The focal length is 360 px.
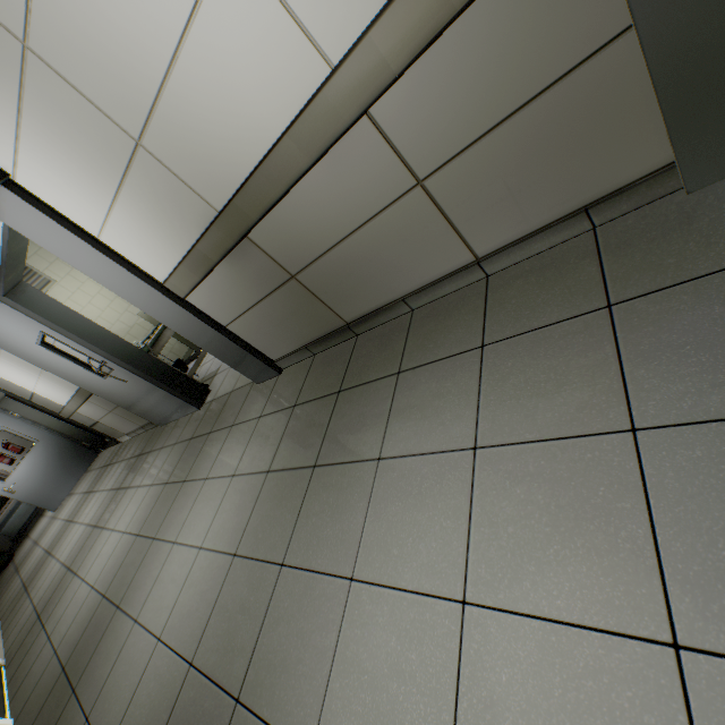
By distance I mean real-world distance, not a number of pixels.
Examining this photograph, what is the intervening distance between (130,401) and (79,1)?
4365 millimetres

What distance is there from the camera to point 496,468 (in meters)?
1.26

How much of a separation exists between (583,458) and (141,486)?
15.7 ft

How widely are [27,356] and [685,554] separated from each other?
19.6ft

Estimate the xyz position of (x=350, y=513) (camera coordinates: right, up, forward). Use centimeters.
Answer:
(-5, -68, 163)

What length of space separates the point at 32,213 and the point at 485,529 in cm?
311

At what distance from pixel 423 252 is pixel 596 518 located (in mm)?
1407

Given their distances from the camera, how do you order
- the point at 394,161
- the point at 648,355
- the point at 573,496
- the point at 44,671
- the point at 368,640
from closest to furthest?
1. the point at 573,496
2. the point at 648,355
3. the point at 368,640
4. the point at 394,161
5. the point at 44,671

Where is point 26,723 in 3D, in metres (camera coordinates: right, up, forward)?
(-2.58, -2.77, 2.78)

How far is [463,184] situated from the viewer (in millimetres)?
1582

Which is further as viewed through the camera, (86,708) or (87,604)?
(87,604)

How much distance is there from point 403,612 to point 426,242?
1.60 meters

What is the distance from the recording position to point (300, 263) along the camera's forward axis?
2189 mm

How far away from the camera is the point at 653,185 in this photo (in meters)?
1.39

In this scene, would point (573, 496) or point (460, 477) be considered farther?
point (460, 477)

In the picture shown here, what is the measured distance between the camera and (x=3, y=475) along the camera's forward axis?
9.25 meters

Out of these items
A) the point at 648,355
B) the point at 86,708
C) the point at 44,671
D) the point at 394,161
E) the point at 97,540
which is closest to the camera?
the point at 648,355

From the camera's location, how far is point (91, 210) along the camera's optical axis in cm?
226

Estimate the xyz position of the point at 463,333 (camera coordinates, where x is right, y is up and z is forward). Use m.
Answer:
(0.50, 0.14, 1.79)

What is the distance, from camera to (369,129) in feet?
4.92

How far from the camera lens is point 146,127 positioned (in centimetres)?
173

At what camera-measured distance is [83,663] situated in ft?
8.81

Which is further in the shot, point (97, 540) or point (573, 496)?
point (97, 540)
